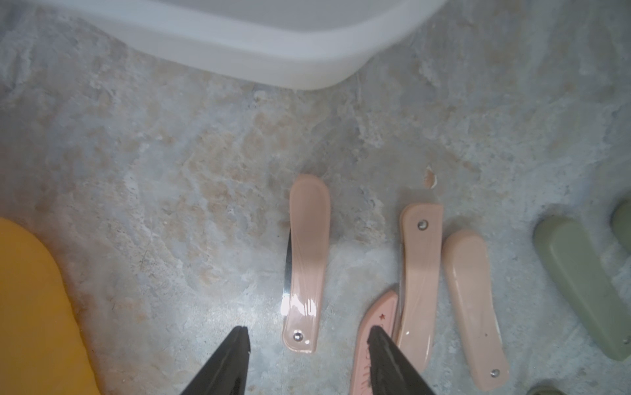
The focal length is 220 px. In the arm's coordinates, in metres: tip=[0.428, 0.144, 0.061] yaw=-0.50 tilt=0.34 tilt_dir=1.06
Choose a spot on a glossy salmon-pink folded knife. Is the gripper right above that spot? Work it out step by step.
Glossy salmon-pink folded knife: pixel (307, 260)
Spot straight below the gripper: (308, 291)
Offset right in the picture ≈ 0.000 m
Offset up in the picture ≈ 0.017 m
Picture right, in the arm's axes = (cos(yaw), sin(yaw)) = (cos(-0.50), sin(-0.50)) = (0.878, -0.479)
Picture up, in the arm's axes = (-sin(yaw), cos(yaw)) = (0.479, 0.878)
Move = offset right * picture right + offset up * picture up = 0.000 * (0.878, -0.479) + 0.017 * (0.479, 0.878) = (0.008, 0.015) m
Goal = tip + move = (0.428, 0.144) + (0.008, 0.015) = (0.436, 0.159) m
Length of the move = sqrt(0.008^2 + 0.015^2) = 0.017 m
Lined up (within 0.02 m)? 0.017 < 0.02, so yes
